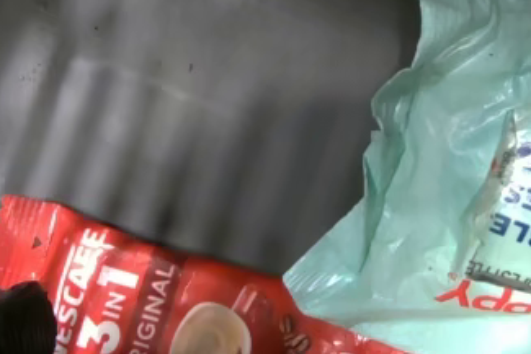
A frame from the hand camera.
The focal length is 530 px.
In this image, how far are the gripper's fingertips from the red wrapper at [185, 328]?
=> The red wrapper at [185, 328] is 1.4 inches away.
